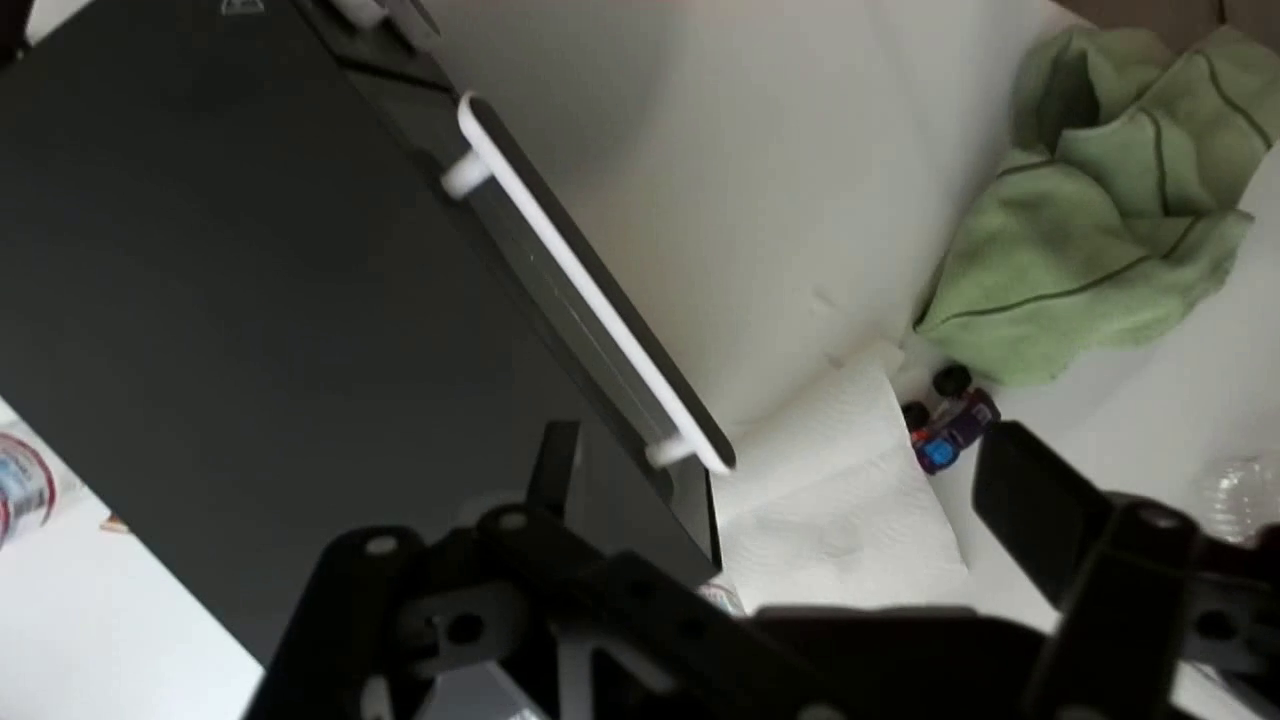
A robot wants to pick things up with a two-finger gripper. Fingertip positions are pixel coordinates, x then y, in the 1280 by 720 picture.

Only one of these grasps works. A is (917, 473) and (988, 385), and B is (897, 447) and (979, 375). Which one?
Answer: A

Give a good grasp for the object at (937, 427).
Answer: [[907, 415], [967, 446]]

